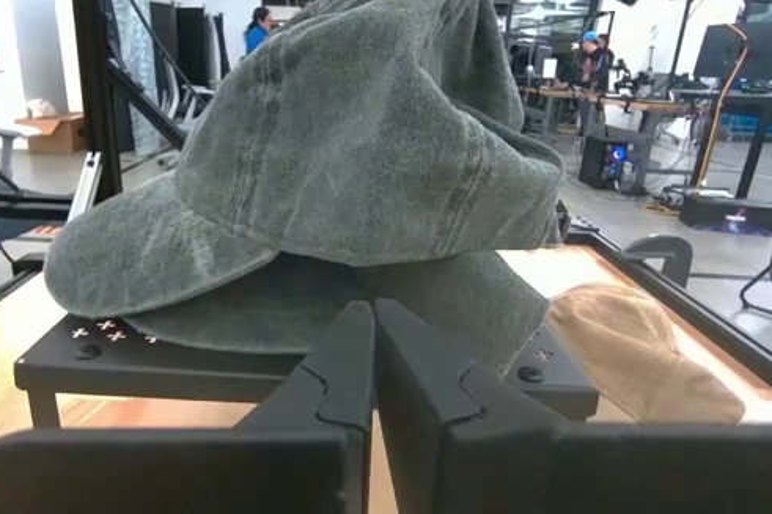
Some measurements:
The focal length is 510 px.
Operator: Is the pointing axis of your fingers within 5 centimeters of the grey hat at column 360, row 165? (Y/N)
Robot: Y
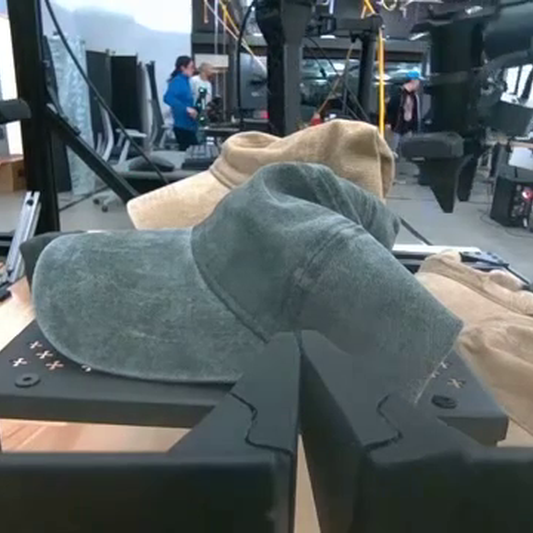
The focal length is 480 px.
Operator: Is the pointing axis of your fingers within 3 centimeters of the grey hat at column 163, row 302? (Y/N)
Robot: N
